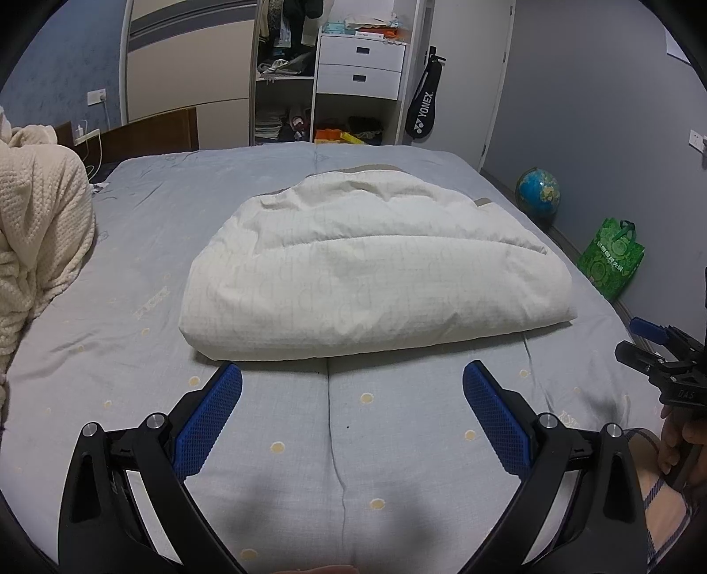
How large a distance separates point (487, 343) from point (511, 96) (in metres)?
2.452

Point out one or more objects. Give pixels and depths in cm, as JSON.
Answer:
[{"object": "grey bed", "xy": [146, 247], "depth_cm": 42.5}, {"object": "thick cream-white quilt", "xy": [371, 274], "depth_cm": 26.6}]

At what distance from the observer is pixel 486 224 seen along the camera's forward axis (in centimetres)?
33.2

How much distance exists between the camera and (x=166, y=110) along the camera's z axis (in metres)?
1.081

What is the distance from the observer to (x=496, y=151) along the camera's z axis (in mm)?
1984

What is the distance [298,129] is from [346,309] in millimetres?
1797

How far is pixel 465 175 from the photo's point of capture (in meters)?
0.880

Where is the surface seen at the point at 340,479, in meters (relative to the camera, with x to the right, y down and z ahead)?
(-0.012, 0.163, 0.194)

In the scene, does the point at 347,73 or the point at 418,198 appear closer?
the point at 418,198

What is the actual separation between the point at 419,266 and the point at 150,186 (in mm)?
872

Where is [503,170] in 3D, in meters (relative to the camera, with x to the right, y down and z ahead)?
(1.300, -1.044, 1.945)

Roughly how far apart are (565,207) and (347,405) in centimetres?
193.5

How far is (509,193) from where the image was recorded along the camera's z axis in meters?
1.887

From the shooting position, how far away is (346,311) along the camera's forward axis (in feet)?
0.836

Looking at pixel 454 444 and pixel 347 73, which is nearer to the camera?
pixel 454 444

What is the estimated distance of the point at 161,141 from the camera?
0.846 metres

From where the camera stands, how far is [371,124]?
5.873 ft

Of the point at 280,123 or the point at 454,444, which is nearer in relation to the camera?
the point at 454,444
